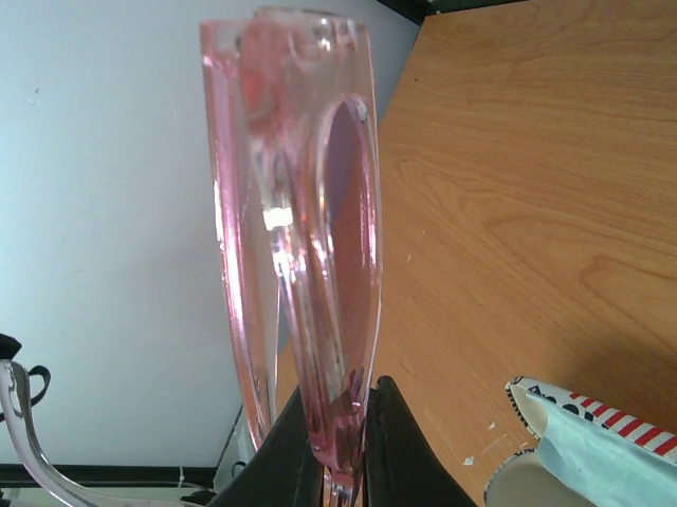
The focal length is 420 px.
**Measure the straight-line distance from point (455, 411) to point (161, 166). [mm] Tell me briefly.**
Somewhere around 544 millimeters.

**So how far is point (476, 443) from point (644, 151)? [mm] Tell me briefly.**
Around 246 millimeters.

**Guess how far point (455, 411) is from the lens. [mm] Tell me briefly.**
The depth is 359 millimeters.

